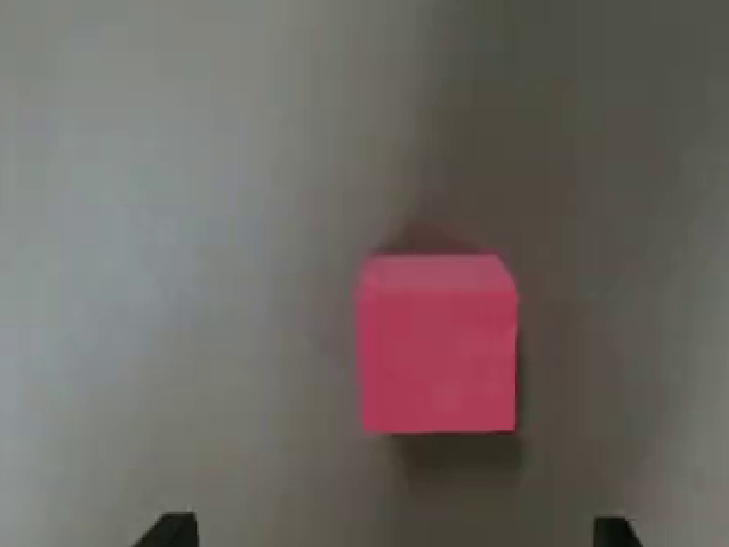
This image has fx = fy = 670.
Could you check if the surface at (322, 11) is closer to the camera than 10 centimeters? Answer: No.
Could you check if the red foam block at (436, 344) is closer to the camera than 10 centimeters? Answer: No.
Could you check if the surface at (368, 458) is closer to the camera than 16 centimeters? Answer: No.
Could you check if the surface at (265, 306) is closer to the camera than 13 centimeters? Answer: No.
